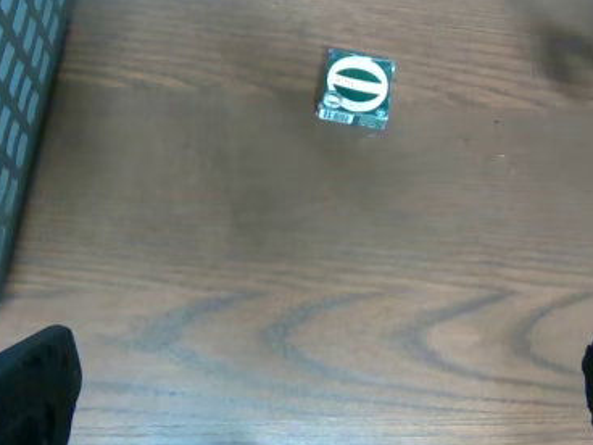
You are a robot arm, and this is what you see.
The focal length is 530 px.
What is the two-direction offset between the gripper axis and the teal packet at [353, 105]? Go 0.9 inches to the right and 3.3 inches down.
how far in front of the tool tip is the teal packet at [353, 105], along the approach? The teal packet at [353, 105] is 15.0 inches ahead.
